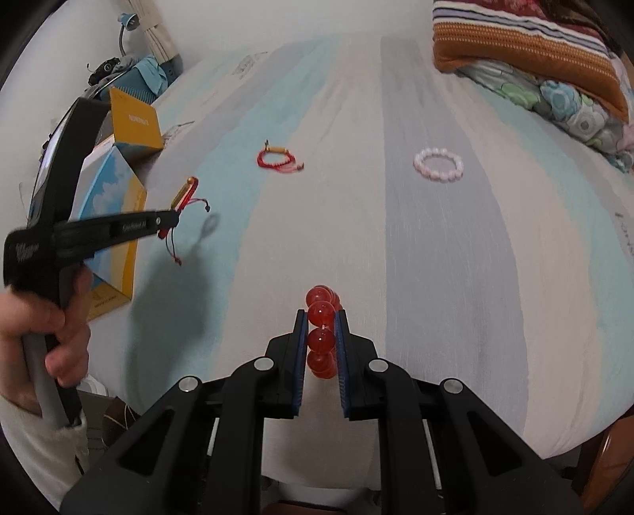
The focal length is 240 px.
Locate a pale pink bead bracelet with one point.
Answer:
(438, 164)

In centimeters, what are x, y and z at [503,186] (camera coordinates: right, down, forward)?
(24.9, -9.9, 26.0)

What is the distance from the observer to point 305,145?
1.129 feet

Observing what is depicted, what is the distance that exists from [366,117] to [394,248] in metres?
0.28

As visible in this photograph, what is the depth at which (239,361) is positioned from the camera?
0.643ft

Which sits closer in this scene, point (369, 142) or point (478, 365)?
point (478, 365)

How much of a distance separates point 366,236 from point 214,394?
0.21m

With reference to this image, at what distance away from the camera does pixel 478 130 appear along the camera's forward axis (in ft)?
1.12

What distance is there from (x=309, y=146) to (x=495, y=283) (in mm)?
308

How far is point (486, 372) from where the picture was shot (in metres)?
0.16

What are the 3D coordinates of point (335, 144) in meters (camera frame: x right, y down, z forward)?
(0.018, -0.170, 0.336)

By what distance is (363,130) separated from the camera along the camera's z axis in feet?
1.16

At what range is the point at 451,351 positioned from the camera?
6.97 inches

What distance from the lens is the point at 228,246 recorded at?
0.851 feet

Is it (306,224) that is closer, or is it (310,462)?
(310,462)

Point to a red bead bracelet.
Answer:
[322,329]

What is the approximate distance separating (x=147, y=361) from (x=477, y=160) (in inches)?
20.02

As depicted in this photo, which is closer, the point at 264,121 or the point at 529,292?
the point at 529,292

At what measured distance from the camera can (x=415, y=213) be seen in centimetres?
25.1
